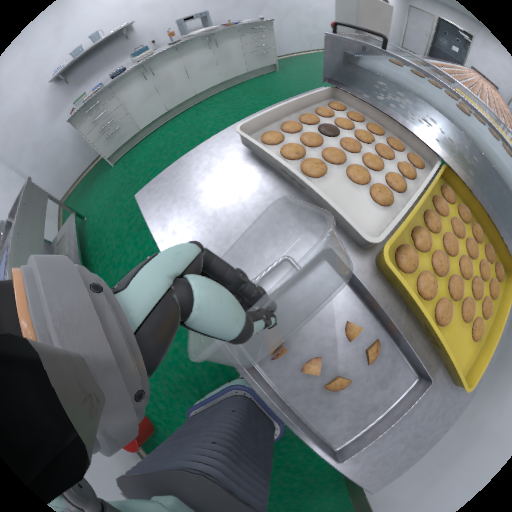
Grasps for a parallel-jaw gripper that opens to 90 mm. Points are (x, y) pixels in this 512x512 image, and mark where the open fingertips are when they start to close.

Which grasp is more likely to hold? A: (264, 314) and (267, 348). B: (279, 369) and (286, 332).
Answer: B

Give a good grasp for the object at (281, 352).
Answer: [[264, 363], [294, 341]]

